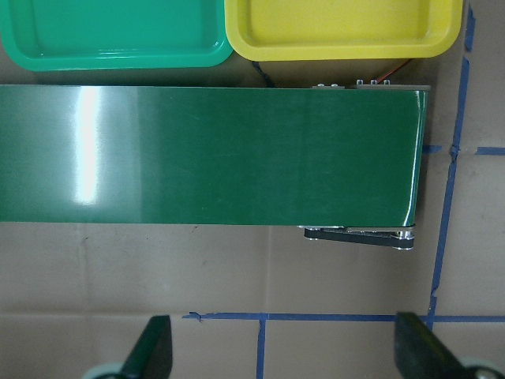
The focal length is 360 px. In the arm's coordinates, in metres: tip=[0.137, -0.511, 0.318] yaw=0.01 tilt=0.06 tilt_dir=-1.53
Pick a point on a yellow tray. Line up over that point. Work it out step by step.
Yellow tray: pixel (265, 29)
Going straight down, the gripper lands at: (265, 208)
Gap right in the image ≈ 0.003 m
Gap up in the image ≈ 0.202 m
Image right, in the arm's axes = (cos(yaw), sin(yaw)) = (cos(0.01), sin(0.01)) = (1.000, 0.010)
Image up, in the arm's axes = (-sin(yaw), cos(yaw)) = (-0.010, 1.000)
Move = gap right × image right + gap up × image up = 0.003 × (1.000, 0.010) + 0.202 × (-0.010, 1.000) = (0.001, 0.202) m
New position = tip + move = (0.137, -0.511) + (0.001, 0.202) = (0.138, -0.309) m
Distance to move = √(0.001² + 0.202²) = 0.202 m
Lined up to begin with (within 0.02 m)? 0.202 ≥ 0.02, so no
